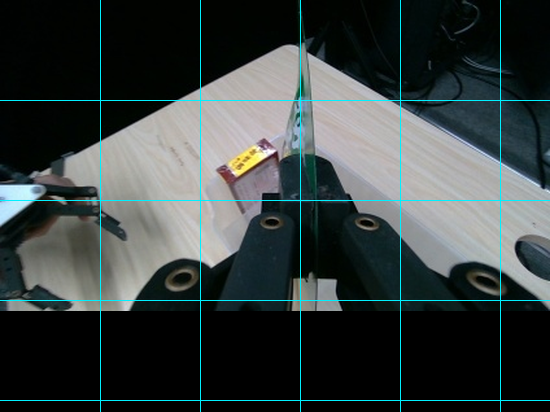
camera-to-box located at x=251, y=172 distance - 275 mm
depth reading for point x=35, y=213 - 282 mm
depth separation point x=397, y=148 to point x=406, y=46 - 887 mm
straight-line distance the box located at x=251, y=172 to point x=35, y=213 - 222 mm
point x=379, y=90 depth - 1489 mm
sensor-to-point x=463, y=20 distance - 1315 mm
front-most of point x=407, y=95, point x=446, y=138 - Point x=446, y=138
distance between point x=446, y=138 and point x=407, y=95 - 1160 mm
